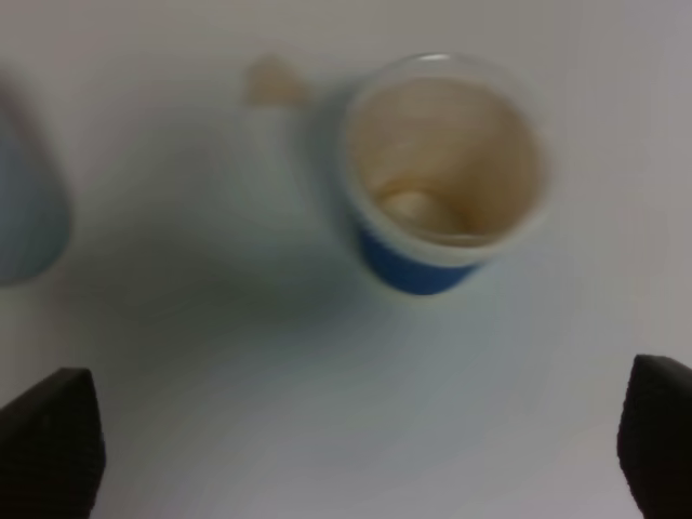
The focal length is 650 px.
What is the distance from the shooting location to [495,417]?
287mm

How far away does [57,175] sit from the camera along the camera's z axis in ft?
1.042

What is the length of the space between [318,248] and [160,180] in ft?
0.279

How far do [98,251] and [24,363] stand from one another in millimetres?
58

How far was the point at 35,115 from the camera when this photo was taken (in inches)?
12.97

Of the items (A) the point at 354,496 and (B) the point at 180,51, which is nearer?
(A) the point at 354,496

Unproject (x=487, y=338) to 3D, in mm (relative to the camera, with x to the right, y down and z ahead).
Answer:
(66, 35, 300)

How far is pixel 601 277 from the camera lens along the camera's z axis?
0.315 metres

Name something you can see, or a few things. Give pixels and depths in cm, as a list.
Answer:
- blue-banded cup (416, 266): 25.2 cm

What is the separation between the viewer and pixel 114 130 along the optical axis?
0.329 metres

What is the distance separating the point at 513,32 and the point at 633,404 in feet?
0.968

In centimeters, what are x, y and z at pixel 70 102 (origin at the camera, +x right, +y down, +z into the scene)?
(-13.8, -8.2, 33.3)

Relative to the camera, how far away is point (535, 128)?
0.233 meters

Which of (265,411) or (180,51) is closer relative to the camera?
(265,411)

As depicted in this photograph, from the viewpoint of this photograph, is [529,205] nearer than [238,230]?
Yes

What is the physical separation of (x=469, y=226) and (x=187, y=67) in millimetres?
172

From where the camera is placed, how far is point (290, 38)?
357mm

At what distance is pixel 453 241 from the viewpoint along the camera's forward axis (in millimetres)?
225
